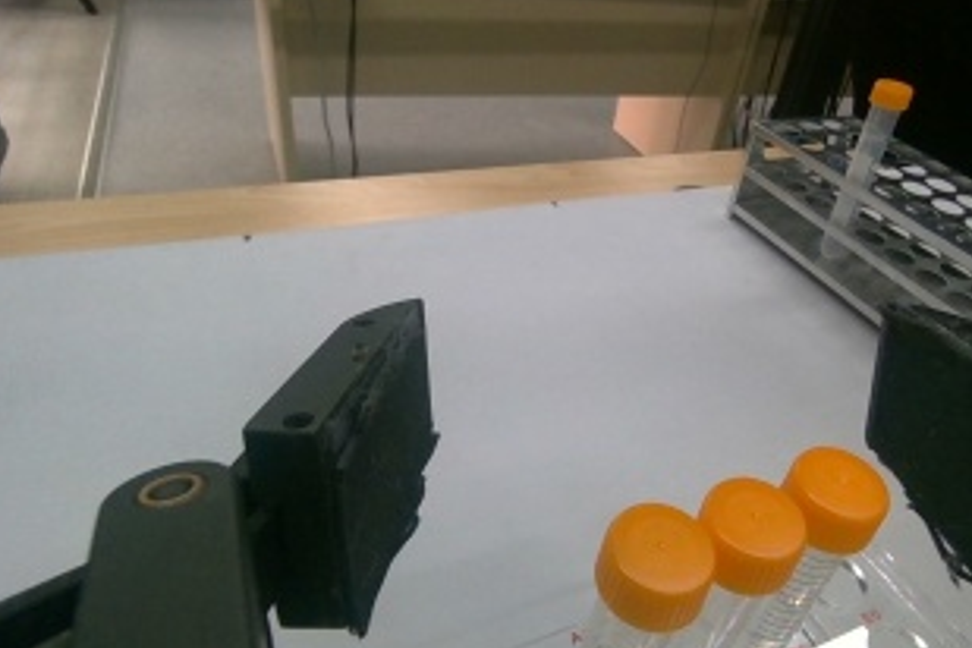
To shift the view from the orange-capped tube at (659, 555) toward the cap at (835, 486), should the camera pan right or left?
right
For an observer opposite the camera and looking at it, does the cap at (835, 486) appear to the left of the orange-capped tube at (659, 555)?
yes
